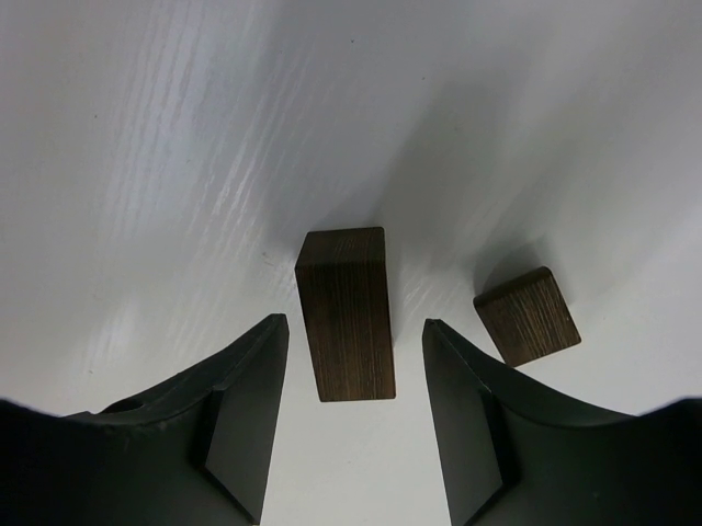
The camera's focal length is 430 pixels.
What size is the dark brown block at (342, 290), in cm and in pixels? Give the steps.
Real size ≈ 5.9 cm
Opposite edges: (338, 230), (350, 400)
Size in the image = √((350 - 338)² + (400 - 230)²) = 170 px
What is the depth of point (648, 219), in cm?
15.6
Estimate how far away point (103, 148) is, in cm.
15.1
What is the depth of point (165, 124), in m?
0.147
